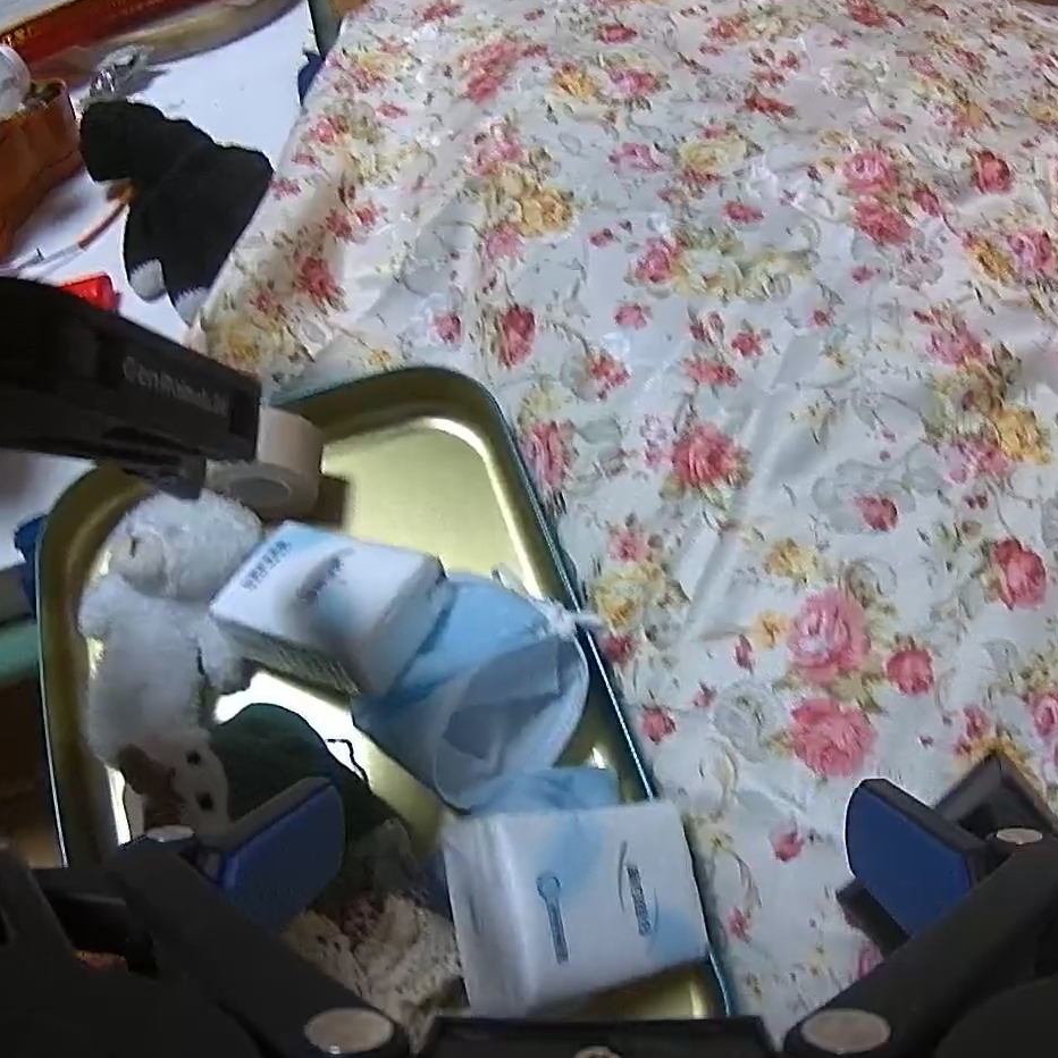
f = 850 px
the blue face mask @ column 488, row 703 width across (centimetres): 6
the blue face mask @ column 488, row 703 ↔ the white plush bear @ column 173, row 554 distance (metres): 0.13
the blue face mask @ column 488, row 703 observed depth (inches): 10
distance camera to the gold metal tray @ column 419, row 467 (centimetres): 33
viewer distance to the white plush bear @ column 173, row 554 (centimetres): 27
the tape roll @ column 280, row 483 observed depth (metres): 0.30
